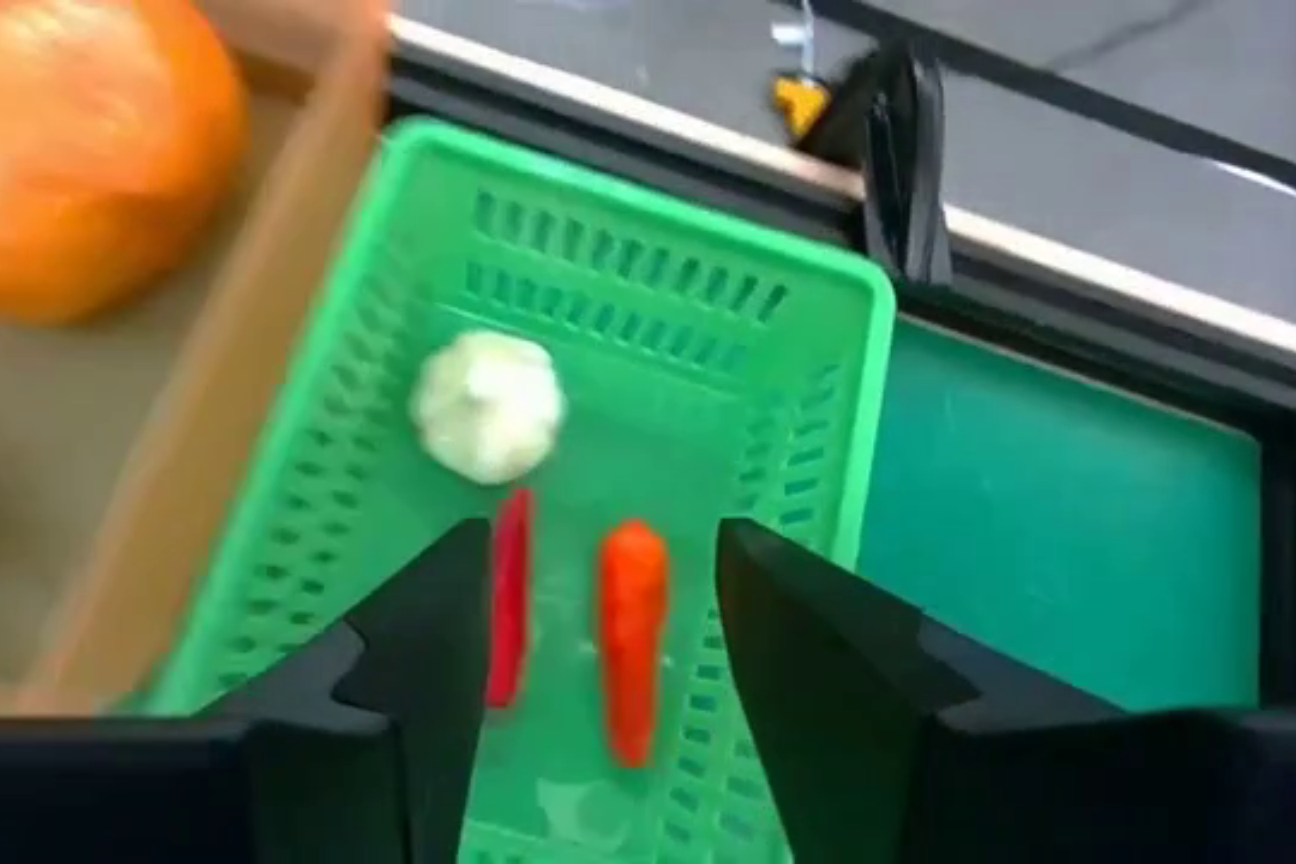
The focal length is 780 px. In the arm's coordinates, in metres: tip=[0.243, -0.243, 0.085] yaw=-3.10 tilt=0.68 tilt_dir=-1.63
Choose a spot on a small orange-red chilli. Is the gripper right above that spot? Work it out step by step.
Small orange-red chilli: at (627, 630)
Where the gripper would land: (562, 613)
Error right in the image ≈ 0.015 m
Error up in the image ≈ -0.005 m
Image right, in the arm's axes = (cos(yaw), sin(yaw)) = (cos(-3.10), sin(-3.10)) = (-0.999, -0.042)
Image up, in the arm's axes = (-sin(yaw), cos(yaw)) = (0.042, -0.999)
Move = error right × image right + error up × image up = 0.015 × (-0.999, -0.042) + (-0.005) × (0.042, -0.999) = (-0.015, 0.004) m
Goal = tip + move = (0.243, -0.243) + (-0.015, 0.004) = (0.228, -0.239) m
Length of the move = √((-0.015)² + 0.004²) = 0.016 m
Lined up (within 0.02 m)? 0.016 < 0.02, so yes
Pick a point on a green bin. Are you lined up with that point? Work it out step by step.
Green bin: at (819, 418)
Where the gripper would land: (562, 613)
Error right in the image ≈ 0.054 m
Error up in the image ≈ 0.040 m
Image right, in the arm's axes = (cos(yaw), sin(yaw)) = (cos(-3.10), sin(-3.10)) = (-0.999, -0.042)
Image up, in the arm's axes = (-sin(yaw), cos(yaw)) = (0.042, -0.999)
Move = error right × image right + error up × image up = 0.054 × (-0.999, -0.042) + 0.040 × (0.042, -0.999) = (-0.052, -0.042) m
Goal = tip + move = (0.243, -0.243) + (-0.052, -0.042) = (0.191, -0.285) m
Length of the move = √((-0.052)² + (-0.042)²) = 0.067 m
Lined up (within 0.02 m)? 0.067 ≥ 0.02, so no
